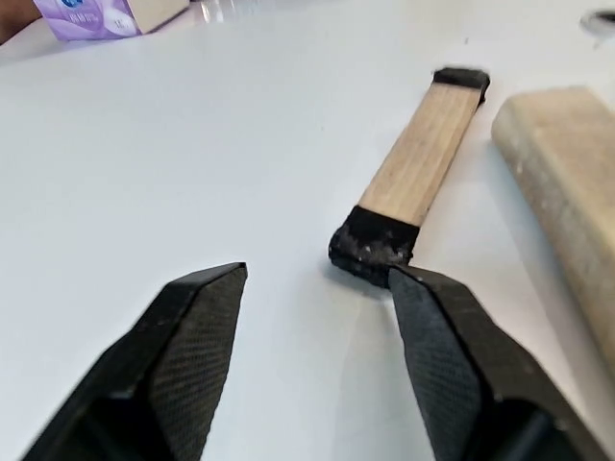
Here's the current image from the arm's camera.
Please report the distance between the lens and the surface at 391,348. -> 4 in.
What's the straight distance from the surface at 481,227 over to the surface at 349,385? -> Roughly 3 in.
Between the surface at 575,143 and the surface at 379,346, how far is it? -> About 4 in.
